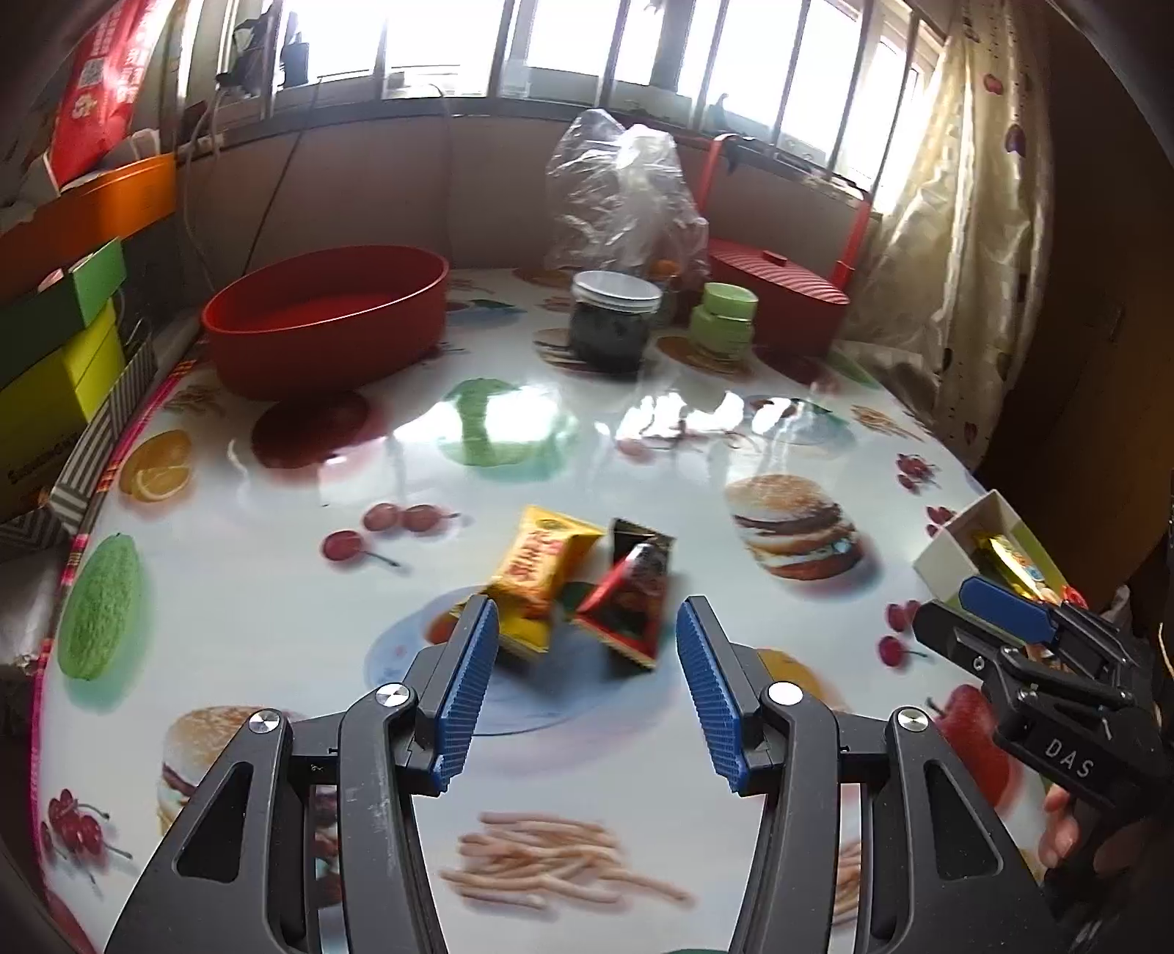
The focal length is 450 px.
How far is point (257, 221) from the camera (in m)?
0.356
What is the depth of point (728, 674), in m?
0.084
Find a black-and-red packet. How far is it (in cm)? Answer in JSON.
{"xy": [632, 599], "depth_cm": 18.2}
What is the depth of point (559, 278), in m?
0.495
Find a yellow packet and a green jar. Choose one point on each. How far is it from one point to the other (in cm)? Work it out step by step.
Yellow packet: pixel (540, 573), depth ≈ 17.7 cm
Green jar: pixel (723, 316), depth ≈ 37.3 cm
Difference across the image ≈ 24.0 cm
Depth difference = 37.3 − 17.7 = 19.6 cm
Straight-line distance = √(difference across the image² + depth difference²) = √(24.0² + 19.6²) = 31.0 cm
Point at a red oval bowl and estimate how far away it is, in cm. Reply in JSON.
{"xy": [331, 323], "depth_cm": 23.7}
